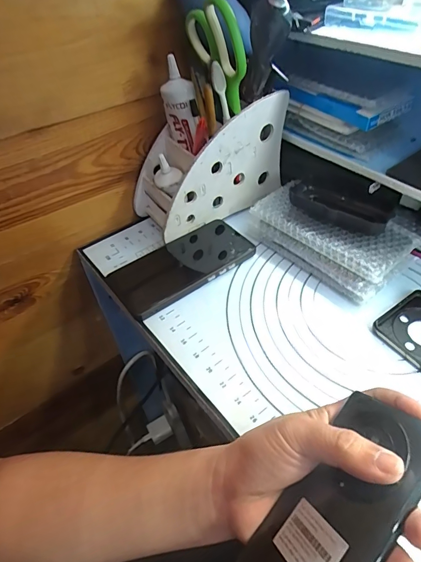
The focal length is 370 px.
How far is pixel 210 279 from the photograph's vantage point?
16.24 inches

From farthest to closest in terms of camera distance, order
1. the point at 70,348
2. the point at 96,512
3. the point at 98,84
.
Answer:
the point at 70,348 → the point at 98,84 → the point at 96,512

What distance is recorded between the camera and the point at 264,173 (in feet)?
1.563

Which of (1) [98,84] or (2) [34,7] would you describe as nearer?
(2) [34,7]

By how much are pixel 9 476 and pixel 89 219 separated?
0.892 ft

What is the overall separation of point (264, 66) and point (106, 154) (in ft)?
0.638

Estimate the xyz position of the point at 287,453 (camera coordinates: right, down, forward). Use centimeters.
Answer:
(4.7, 10.5, 23.0)

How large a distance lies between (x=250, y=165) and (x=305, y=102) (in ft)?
0.336

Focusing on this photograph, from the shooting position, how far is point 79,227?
1.495 feet

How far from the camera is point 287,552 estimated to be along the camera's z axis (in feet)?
0.705

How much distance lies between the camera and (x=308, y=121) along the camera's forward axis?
0.445m

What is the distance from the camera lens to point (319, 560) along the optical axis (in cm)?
19.9

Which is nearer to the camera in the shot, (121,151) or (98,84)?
(98,84)

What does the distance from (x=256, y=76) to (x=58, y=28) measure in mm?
185

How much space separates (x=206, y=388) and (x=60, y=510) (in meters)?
0.137

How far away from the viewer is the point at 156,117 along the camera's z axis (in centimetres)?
42.7

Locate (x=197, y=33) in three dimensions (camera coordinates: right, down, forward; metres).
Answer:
(-0.013, -0.248, 0.366)

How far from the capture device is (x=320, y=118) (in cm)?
43.1

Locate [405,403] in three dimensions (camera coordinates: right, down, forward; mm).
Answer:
(120, 75, 227)

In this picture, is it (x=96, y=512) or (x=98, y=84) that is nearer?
(x=96, y=512)

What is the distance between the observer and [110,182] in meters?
0.447

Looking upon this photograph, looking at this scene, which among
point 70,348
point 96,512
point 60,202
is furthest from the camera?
point 70,348

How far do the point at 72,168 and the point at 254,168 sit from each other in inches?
8.29
